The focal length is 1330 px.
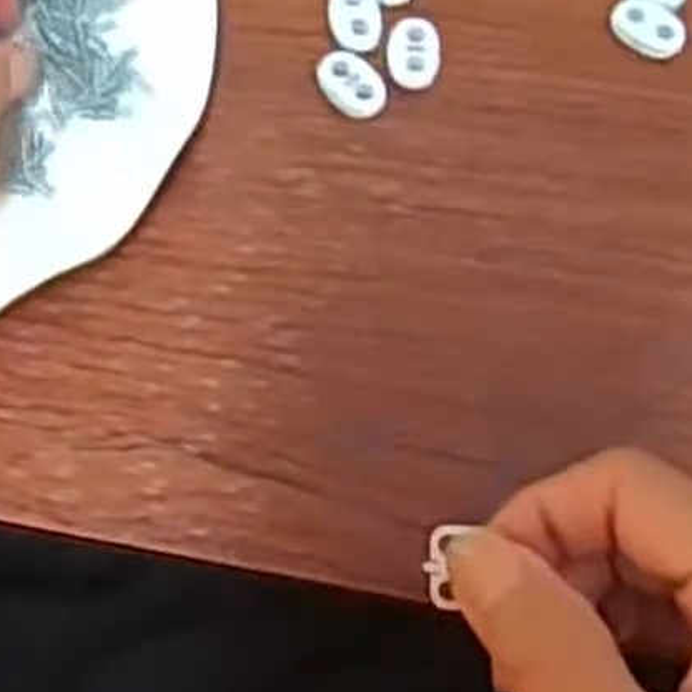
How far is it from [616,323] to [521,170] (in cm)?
5.3

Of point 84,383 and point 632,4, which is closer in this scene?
point 84,383

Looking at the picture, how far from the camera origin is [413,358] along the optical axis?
36.9 cm

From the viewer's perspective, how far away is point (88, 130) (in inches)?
14.50

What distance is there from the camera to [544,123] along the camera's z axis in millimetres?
398

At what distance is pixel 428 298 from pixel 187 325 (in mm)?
68

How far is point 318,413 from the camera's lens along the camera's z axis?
0.362m

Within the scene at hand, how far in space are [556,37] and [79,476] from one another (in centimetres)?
19.5

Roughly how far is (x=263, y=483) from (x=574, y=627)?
0.100 m

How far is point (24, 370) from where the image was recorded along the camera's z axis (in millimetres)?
361

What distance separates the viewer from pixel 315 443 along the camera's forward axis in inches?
14.11

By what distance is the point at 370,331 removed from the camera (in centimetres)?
37.1

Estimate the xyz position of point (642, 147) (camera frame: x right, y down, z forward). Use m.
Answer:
(0.087, -0.059, 0.399)

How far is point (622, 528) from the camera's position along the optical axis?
291 mm

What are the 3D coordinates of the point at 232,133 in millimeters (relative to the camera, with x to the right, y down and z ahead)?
(-34, -63, 387)

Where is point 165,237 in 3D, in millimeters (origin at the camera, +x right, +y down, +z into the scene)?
(-52, -31, 379)

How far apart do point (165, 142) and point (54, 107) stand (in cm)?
3.6

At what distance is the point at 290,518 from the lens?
349mm

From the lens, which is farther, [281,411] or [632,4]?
[632,4]

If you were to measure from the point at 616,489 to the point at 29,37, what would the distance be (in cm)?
20.9
